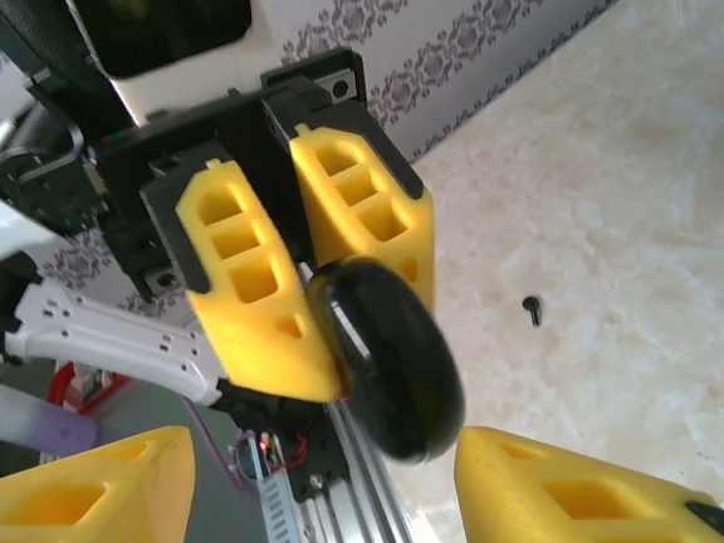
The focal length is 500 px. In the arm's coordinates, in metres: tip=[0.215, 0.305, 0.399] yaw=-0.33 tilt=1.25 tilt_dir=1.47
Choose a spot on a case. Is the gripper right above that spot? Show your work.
Case: at (391, 360)
Going straight down, the gripper lands: below the picture
Offset right in the picture ≈ 0.015 m
Offset up in the picture ≈ 0.014 m
Picture right, in the arm's axes = (cos(yaw), sin(yaw)) = (cos(-0.33), sin(-0.33)) = (0.946, -0.324)
Picture up, in the arm's axes = (-sin(yaw), cos(yaw)) = (0.324, 0.946)
Move = offset right × picture right + offset up × picture up = 0.015 × (0.946, -0.324) + 0.014 × (0.324, 0.946) = (0.019, 0.008) m
Goal = tip + move = (0.215, 0.305) + (0.019, 0.008) = (0.234, 0.313) m
Distance to move = √(0.019² + 0.008²) = 0.021 m
Lined up (within 0.02 m)? 0.021 ≥ 0.02, so no
